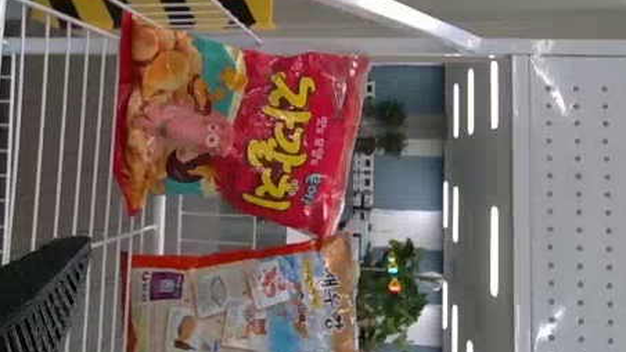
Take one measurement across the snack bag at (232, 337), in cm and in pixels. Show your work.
Actual size ~ 20.0 cm
Opposite edges: (128, 341), (356, 333)
Size in the image = sqrt((356 - 128)**2 + (341 - 333)**2) = 228 px
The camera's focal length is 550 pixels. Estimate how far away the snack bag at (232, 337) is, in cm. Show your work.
Distance = focal length * actual size / size in the image = 550 * 20.0 / 228 = 48.2 cm
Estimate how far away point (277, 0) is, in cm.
162.8
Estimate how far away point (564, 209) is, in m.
0.49
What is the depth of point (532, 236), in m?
0.49
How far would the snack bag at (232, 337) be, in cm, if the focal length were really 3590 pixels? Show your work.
Distance = focal length * actual size / size in the image = 3590 * 20.0 / 228 = 314.9 cm
